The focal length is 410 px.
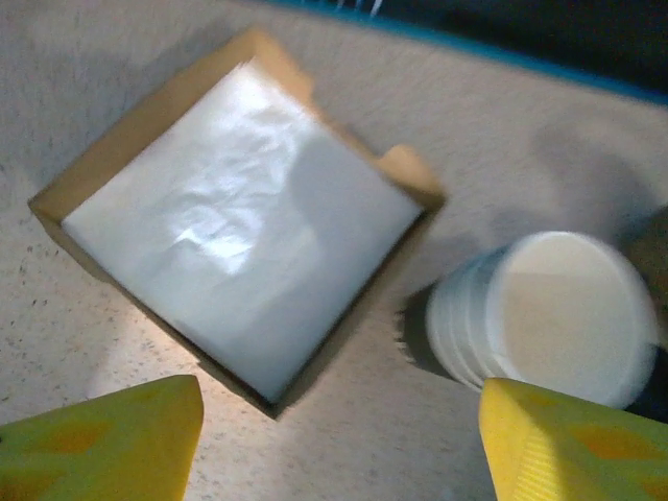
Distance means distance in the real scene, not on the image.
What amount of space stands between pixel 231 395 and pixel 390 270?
0.152 metres

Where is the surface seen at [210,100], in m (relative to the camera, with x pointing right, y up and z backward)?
(-0.101, 0.122, -0.331)

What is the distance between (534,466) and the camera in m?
0.069

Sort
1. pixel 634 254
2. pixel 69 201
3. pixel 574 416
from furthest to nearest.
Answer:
pixel 634 254 > pixel 69 201 > pixel 574 416

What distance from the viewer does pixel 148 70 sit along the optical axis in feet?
1.136

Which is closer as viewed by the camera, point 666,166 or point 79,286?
point 79,286

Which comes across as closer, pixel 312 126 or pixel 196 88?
pixel 196 88

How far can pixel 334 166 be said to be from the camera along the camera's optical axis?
0.350m

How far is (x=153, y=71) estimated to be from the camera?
1.139 ft

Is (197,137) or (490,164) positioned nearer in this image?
(197,137)

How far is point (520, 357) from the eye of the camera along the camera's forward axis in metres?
0.188

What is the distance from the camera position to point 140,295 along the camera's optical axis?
0.289m

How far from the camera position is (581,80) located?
468 millimetres

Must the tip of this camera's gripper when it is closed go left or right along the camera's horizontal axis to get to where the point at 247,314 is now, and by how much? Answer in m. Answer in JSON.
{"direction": "left", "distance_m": 0.066}

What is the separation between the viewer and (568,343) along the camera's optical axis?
20.5 cm

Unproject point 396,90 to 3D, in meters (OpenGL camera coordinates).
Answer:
(0.062, 0.158, -0.401)

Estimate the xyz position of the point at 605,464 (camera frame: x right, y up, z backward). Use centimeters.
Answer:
(3.9, -3.1, -5.8)

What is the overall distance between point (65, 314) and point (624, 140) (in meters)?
0.577

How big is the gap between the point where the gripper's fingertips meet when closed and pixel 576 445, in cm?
4.8

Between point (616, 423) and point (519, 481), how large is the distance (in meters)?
0.020

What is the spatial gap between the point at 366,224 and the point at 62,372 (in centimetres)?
24.9

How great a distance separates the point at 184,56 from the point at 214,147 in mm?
100

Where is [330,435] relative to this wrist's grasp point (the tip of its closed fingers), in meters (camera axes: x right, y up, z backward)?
(-0.004, -0.108, -0.216)

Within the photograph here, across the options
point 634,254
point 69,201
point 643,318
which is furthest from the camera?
point 634,254

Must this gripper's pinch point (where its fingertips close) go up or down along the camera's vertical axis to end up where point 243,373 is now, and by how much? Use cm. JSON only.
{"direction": "down", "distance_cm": 5.5}

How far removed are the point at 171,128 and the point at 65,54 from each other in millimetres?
116

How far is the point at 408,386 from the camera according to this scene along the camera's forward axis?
332 millimetres
